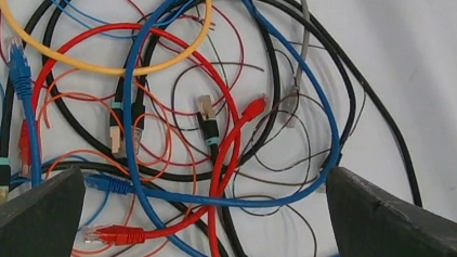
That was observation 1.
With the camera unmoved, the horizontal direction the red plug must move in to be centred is right.
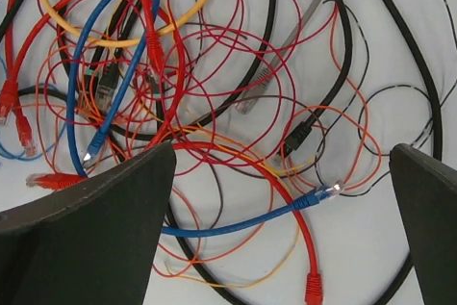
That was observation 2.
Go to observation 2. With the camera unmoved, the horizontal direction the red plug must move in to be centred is right.
